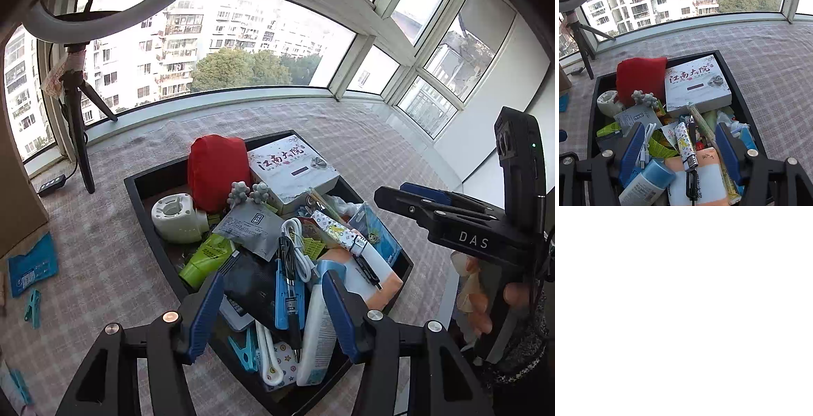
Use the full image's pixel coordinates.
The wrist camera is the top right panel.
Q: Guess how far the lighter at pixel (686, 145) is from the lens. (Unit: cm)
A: 20.1
